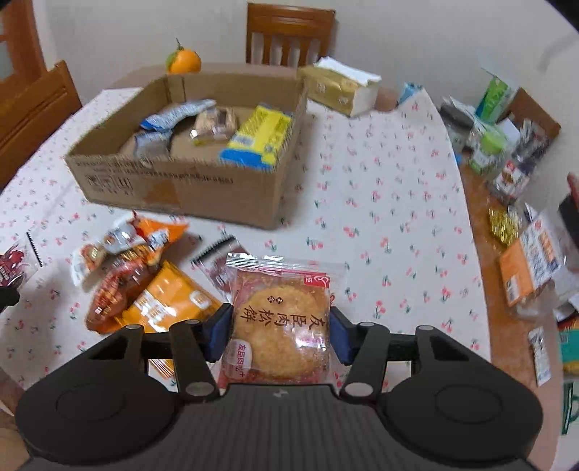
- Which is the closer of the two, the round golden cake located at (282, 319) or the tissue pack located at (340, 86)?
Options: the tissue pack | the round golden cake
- the round golden cake
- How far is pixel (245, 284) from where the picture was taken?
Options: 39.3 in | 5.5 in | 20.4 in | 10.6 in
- 5.5 in
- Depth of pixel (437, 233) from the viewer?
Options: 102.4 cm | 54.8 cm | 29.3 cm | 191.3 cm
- 29.3 cm
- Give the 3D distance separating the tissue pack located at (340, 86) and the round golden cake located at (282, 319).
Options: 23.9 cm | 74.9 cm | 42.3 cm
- 42.3 cm
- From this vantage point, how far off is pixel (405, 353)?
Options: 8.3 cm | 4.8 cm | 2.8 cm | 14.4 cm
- 8.3 cm
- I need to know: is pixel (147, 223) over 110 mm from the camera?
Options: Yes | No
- Yes
